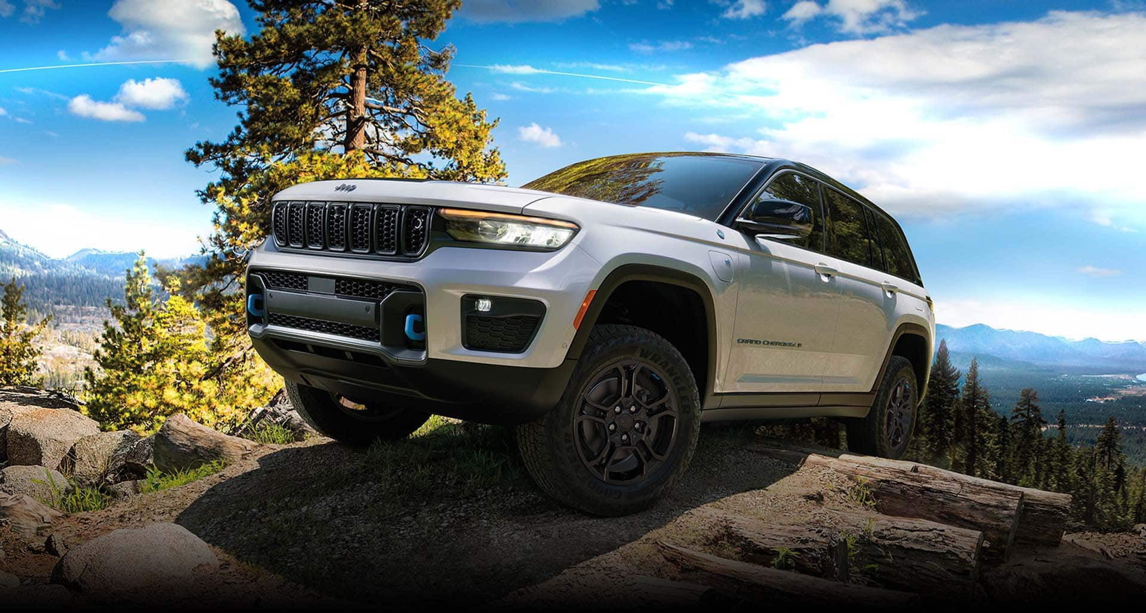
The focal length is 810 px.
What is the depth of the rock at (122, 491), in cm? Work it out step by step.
Edges: (107, 490), (141, 482)
True size ≈ 24.3 cm
Apparent size = √((141 − 107)² + (490 − 482)²) = 35 px
Distance from the camera = focal length × true size ÷ apparent size = 810 × 24.3 ÷ 35 = 562.4 cm
